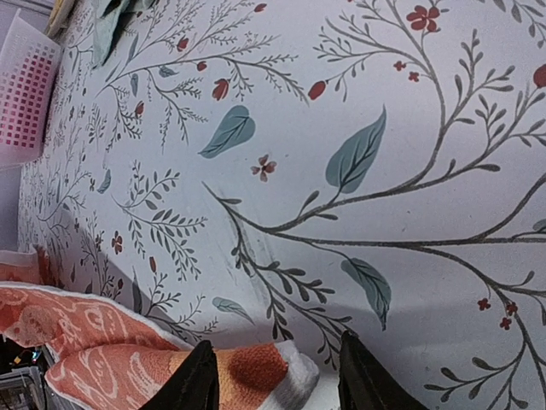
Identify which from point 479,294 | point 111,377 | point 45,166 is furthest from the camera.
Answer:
point 45,166

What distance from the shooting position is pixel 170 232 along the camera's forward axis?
0.149m

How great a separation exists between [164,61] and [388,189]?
0.158m

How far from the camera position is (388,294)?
0.290 feet

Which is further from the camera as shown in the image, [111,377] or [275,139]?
[111,377]

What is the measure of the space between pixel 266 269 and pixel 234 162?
48 millimetres

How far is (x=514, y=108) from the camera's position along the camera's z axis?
67mm

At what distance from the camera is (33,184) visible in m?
0.378

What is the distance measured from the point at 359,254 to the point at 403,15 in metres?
0.090

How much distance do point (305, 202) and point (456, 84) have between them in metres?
0.069

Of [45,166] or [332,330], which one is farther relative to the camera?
[45,166]

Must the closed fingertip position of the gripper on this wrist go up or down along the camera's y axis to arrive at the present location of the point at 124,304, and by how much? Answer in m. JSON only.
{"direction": "down", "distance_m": 0.019}

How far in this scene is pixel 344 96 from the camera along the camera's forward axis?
0.099 m

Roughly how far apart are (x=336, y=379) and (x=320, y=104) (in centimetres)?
10.5

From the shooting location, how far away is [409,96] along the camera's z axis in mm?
87

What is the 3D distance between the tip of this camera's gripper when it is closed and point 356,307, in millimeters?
32

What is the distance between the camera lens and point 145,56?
179mm

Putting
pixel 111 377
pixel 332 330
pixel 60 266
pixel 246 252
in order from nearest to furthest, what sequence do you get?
pixel 332 330
pixel 246 252
pixel 111 377
pixel 60 266

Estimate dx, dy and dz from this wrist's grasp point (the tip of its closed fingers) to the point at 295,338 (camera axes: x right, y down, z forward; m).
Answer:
(0.007, 0.001, 0.013)

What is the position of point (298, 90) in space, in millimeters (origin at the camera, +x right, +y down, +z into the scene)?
(9, -44, 110)

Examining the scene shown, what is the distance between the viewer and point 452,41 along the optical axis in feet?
0.253

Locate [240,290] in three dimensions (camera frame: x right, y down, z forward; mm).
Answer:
(-15, 38, 122)

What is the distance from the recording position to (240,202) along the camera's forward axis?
0.404ft

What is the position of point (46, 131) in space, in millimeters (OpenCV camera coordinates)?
(-351, -109, 343)

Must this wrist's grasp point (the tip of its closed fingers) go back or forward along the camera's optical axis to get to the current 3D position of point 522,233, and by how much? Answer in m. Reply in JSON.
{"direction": "back", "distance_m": 0.028}

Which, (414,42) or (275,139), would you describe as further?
(275,139)
